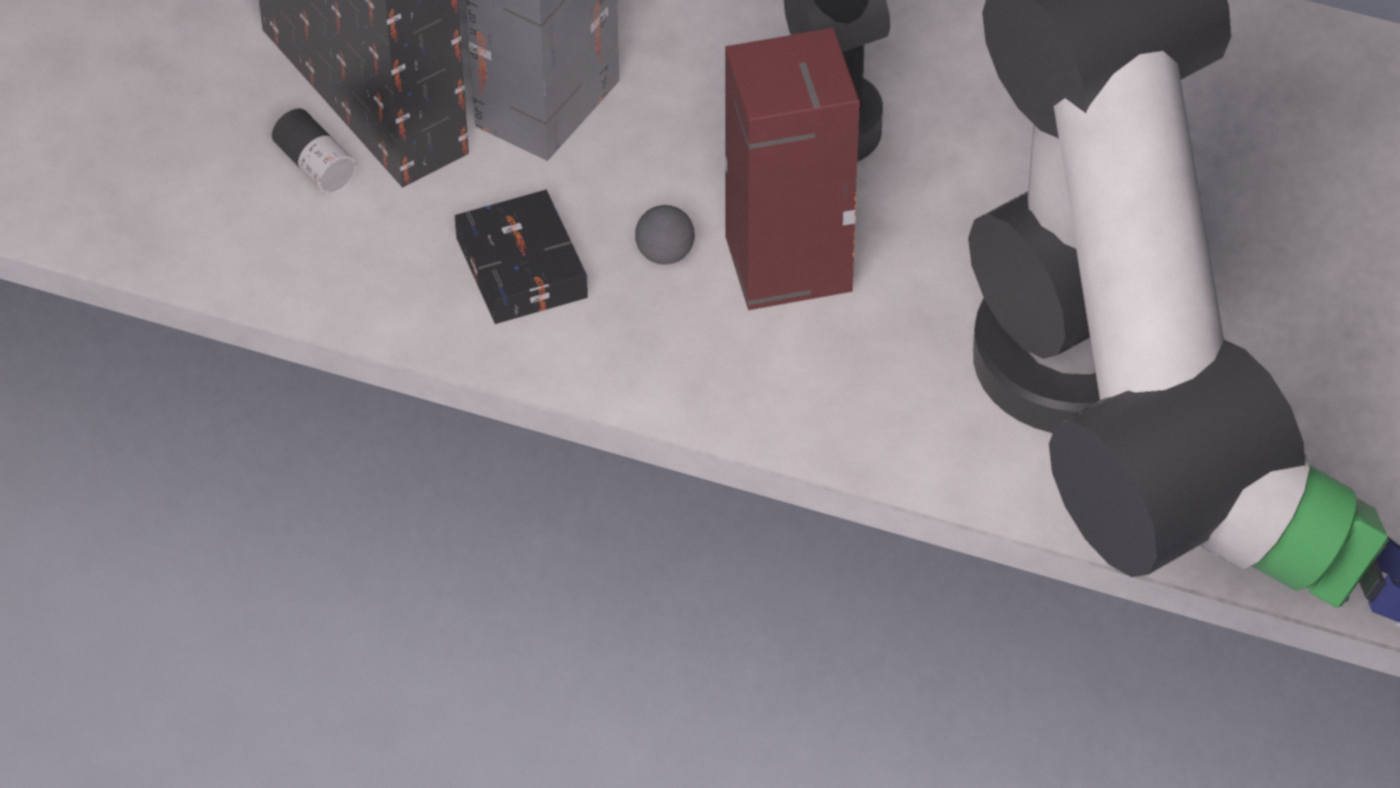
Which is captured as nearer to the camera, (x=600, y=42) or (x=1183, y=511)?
(x=1183, y=511)

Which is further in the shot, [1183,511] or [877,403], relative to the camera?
[877,403]

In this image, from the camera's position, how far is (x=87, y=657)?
3.615 metres

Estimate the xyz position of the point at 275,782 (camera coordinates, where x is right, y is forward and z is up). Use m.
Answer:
(-0.359, 3.532, -0.329)

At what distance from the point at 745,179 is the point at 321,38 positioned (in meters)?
0.365

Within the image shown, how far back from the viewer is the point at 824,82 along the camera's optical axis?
281.8cm

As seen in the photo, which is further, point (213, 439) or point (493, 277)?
point (213, 439)

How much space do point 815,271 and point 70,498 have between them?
103.6 centimetres

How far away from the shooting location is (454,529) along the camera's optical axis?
3.701 metres

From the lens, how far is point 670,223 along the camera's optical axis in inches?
116.06

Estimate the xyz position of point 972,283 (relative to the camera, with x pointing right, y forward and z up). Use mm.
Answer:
(194, 2966, 78)

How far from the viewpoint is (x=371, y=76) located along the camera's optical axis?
297.0cm

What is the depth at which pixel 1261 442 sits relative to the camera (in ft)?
8.362

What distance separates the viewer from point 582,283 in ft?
9.657

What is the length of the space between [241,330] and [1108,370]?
2.258 feet

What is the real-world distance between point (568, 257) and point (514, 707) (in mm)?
733

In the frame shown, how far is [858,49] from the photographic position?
2968 millimetres

